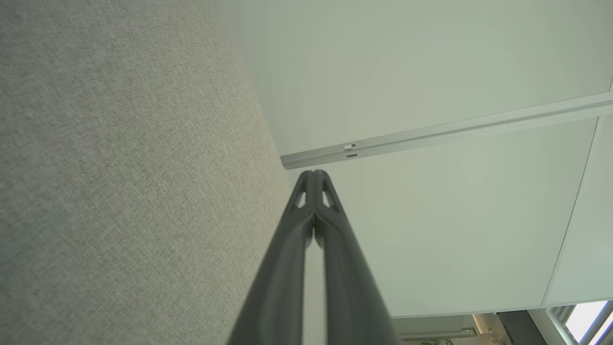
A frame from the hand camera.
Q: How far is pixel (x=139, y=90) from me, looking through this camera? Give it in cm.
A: 18.0 centimeters
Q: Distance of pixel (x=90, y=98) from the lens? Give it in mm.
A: 144 millimeters
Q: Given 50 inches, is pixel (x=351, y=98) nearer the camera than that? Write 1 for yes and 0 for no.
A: 1
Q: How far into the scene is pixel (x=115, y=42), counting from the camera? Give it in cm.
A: 16.7 centimeters
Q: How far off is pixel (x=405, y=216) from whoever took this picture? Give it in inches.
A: 34.2 inches
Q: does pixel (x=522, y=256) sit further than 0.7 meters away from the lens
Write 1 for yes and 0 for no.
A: 1
